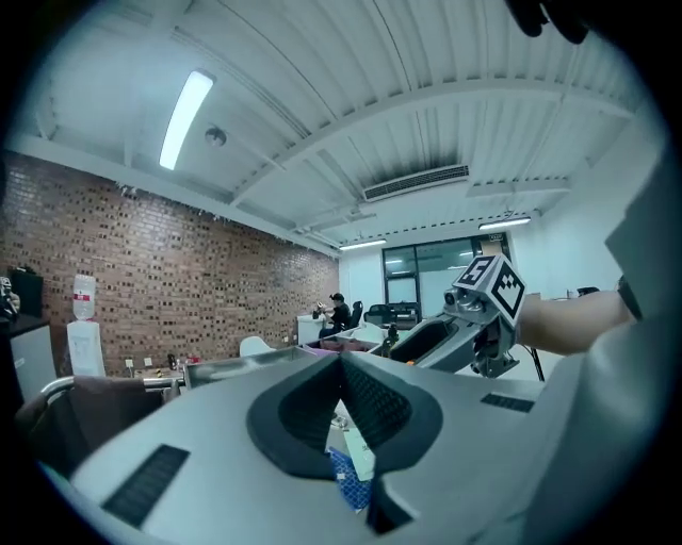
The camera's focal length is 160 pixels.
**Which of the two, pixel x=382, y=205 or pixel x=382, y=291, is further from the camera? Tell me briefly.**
I'd go with pixel x=382, y=291.

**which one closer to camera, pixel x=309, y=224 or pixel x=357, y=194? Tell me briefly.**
Pretty sure it's pixel x=357, y=194.

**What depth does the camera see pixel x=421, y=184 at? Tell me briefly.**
Maybe 2.46 m.

